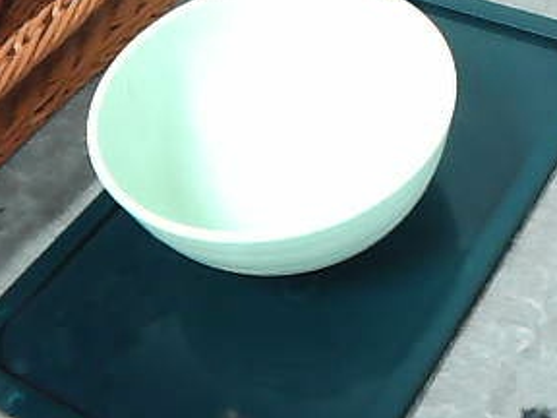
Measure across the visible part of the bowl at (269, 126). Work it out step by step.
Real size ≈ 12.7 cm
Edge pixels: (87, 124), (449, 124)
Size in pixels = 449 − 87 = 362 px
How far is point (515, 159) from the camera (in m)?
0.364
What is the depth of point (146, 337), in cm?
33.1
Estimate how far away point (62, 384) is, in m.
0.322
